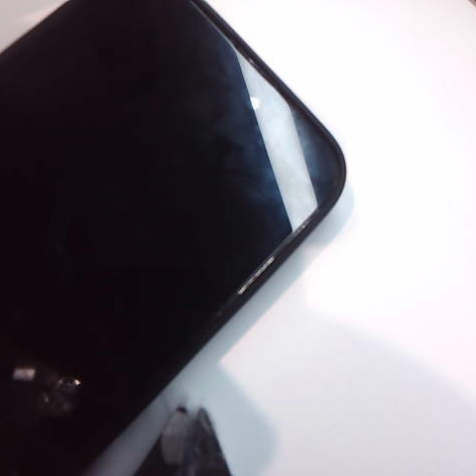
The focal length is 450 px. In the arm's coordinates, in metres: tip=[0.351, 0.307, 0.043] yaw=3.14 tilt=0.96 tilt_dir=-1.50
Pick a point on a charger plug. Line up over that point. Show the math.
Charger plug: at (177, 436)
Where the gripper would land: (198, 413)
Error right in the picture ~ 0.000 m
Error up in the picture ~ -0.005 m
Picture right, in the arm's axes = (cos(yaw), sin(yaw)) = (cos(3.14), sin(3.14)) = (-1.000, 0.002)
Picture up, in the arm's axes = (-sin(yaw), cos(yaw)) = (-0.002, -1.000)
Move = error right * picture right + error up * picture up = 0.000 * (-1.000, 0.002) + (-0.005) * (-0.002, -1.000) = (0.000, 0.005) m
Goal = tip + move = (0.351, 0.307) + (0.000, 0.005) = (0.351, 0.312) m
Length of the move = sqrt(0.000**2 + 0.005**2) = 0.005 m
Lined up to begin with (within 0.02 m)? 0.005 < 0.02, so yes
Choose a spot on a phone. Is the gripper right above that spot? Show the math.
Phone: at (85, 217)
Where the gripper would land: (198, 413)
Error right in the picture ~ -0.032 m
Error up in the picture ~ 0.048 m
Picture right, in the arm's axes = (cos(yaw), sin(yaw)) = (cos(3.14), sin(3.14)) = (-1.000, 0.002)
Picture up, in the arm's axes = (-sin(yaw), cos(yaw)) = (-0.002, -1.000)
Move = error right * picture right + error up * picture up = -0.032 * (-1.000, 0.002) + 0.048 * (-0.002, -1.000) = (0.032, -0.048) m
Goal = tip + move = (0.351, 0.307) + (0.032, -0.048) = (0.383, 0.259) m
Length of the move = sqrt(0.032**2 + (-0.048)**2) = 0.058 m
Lined up (within 0.02 m)? 0.058 >= 0.02, so no
